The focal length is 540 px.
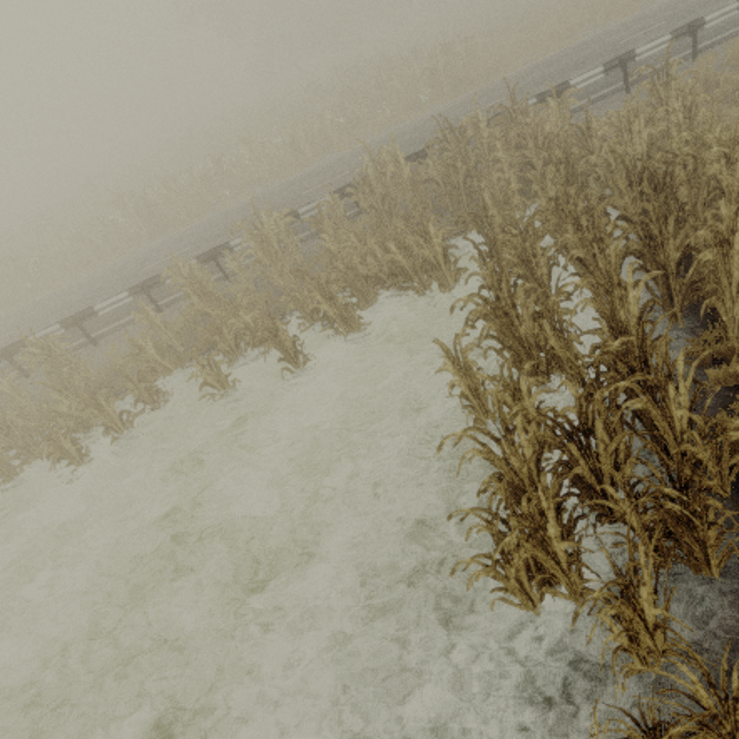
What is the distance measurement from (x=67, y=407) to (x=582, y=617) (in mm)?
10878

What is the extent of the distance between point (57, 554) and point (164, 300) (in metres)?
7.74

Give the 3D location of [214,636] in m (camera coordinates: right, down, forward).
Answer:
(-1.97, 3.49, 7.14)

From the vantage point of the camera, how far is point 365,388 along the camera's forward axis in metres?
9.93

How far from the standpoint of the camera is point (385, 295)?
11.4 metres

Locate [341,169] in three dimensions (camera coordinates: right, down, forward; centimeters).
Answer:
(-83, -682, 1890)

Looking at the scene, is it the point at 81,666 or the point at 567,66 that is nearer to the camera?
the point at 81,666

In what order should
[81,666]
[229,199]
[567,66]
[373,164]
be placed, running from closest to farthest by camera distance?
[81,666], [373,164], [567,66], [229,199]

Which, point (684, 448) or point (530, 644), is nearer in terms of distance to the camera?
point (684, 448)

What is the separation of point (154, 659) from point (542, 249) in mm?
7855

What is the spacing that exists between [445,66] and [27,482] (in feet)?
68.1

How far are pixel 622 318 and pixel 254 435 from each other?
7048mm

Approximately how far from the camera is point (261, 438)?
10.2m

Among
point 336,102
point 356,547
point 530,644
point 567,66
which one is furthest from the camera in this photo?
point 336,102

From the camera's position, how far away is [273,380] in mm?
11763

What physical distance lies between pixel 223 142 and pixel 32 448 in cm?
2694

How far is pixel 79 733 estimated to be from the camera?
6927 mm

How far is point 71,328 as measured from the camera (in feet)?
50.9

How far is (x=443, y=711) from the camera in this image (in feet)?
15.9

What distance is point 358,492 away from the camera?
25.8 feet

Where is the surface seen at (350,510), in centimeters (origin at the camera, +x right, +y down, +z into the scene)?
(-24, 203, 764)

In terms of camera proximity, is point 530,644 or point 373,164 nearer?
point 530,644

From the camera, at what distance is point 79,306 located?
60.8 ft
